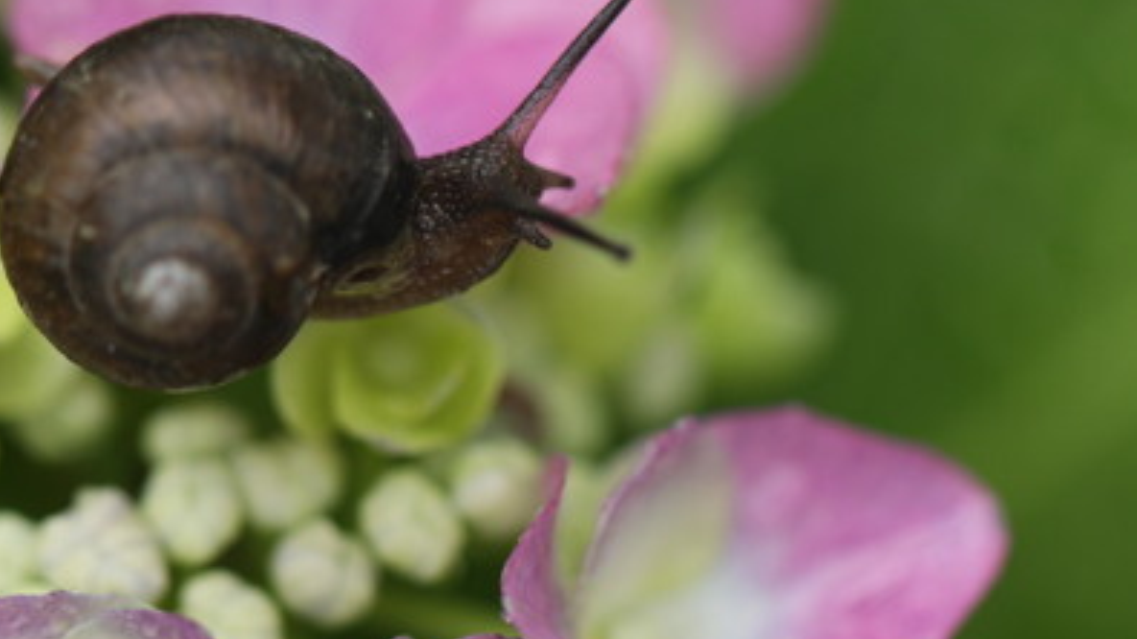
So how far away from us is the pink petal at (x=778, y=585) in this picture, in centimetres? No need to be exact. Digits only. 17
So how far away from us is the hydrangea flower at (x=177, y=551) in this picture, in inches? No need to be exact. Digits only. 7
